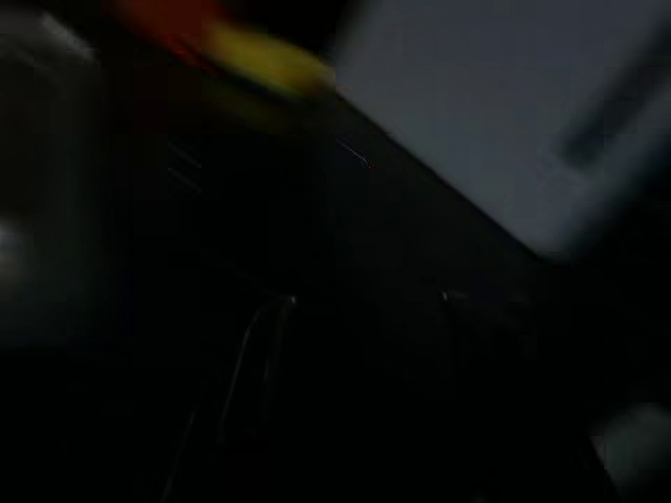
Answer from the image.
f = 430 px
Prompt: Has point (480, 319) got more than 200 millimetres of space between it and the camera? (Y/N)
Response: N

Prompt: How far is point (256, 325) from me, looking through this camera? Say it as you would aloud.
Response: Ninety millimetres

Prompt: How far is point (256, 325) from point (480, 319)? Say it as you would aloud.
Response: Fifty millimetres

